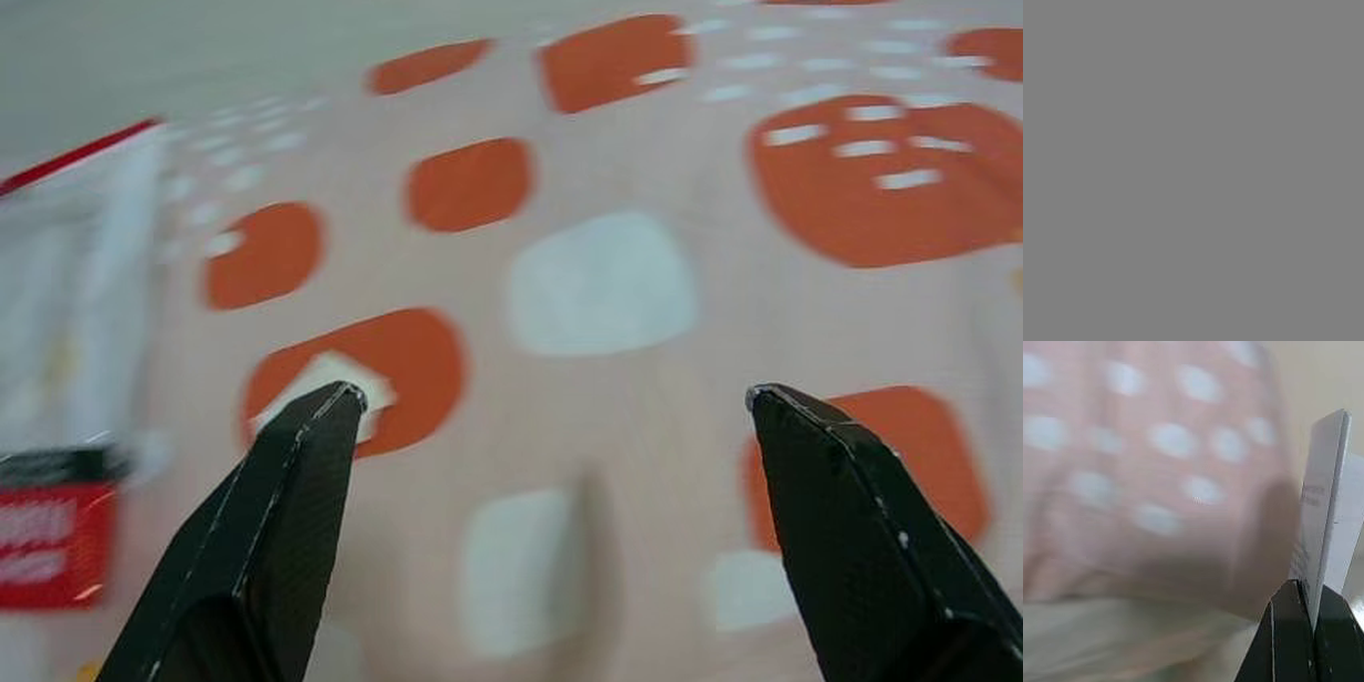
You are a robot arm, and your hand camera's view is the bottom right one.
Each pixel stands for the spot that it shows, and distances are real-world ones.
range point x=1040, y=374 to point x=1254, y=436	8.5 centimetres.
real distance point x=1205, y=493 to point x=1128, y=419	4.1 centimetres.
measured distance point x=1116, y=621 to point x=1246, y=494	15.6 centimetres.
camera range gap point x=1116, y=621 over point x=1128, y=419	12.2 centimetres.
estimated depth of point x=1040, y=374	17.4 centimetres.
